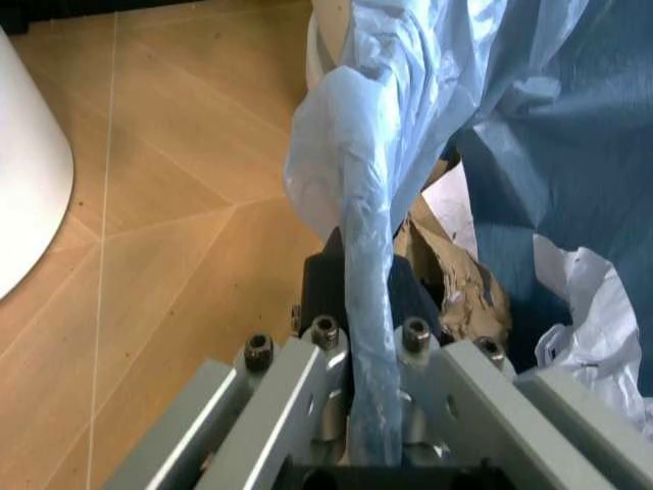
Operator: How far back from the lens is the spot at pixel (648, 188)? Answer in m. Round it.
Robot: The spot at pixel (648, 188) has a depth from the camera of 0.17 m.
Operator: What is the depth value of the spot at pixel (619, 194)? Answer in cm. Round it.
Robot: The spot at pixel (619, 194) appears at a camera distance of 18 cm.
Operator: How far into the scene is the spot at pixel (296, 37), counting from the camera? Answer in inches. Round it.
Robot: The z-distance from the camera to the spot at pixel (296, 37) is 28 in.
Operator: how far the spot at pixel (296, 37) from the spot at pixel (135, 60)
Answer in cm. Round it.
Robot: The Euclidean distance from the spot at pixel (296, 37) to the spot at pixel (135, 60) measures 32 cm.
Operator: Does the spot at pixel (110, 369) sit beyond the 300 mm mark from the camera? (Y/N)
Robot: Y
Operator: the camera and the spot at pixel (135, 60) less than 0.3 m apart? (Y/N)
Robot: N
